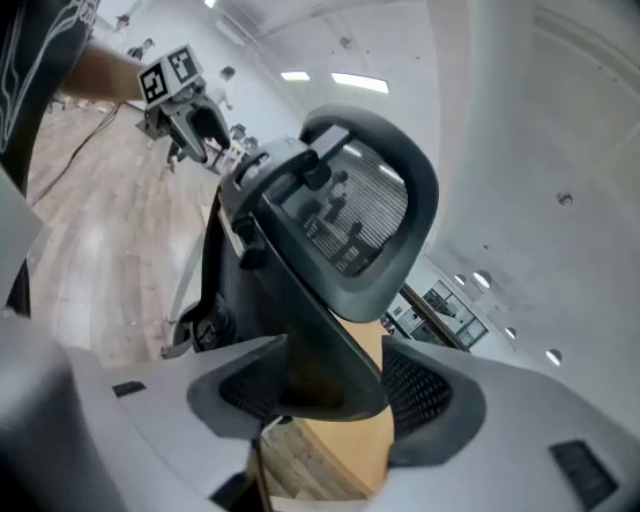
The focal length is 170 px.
Question: distance camera the spot at (411, 202)
A. 16.3 cm
B. 35.5 cm
Answer: A

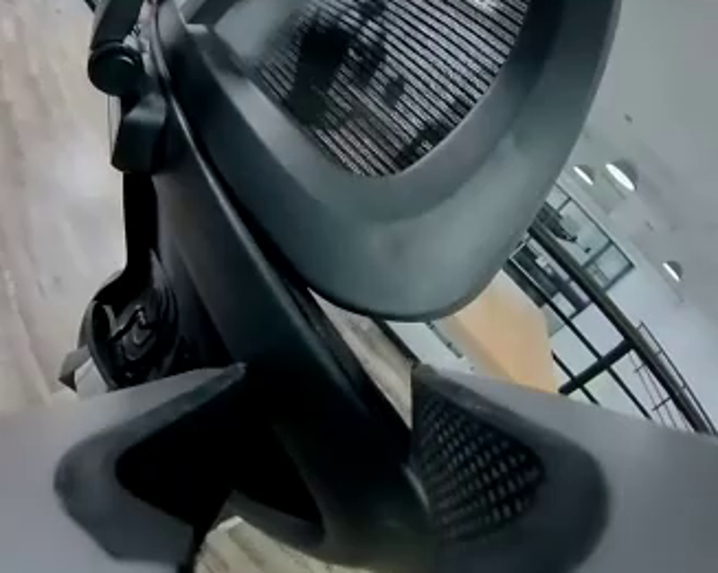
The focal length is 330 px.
Question: distance camera the spot at (88, 266)
A. 100.6 cm
B. 54.9 cm
Answer: A

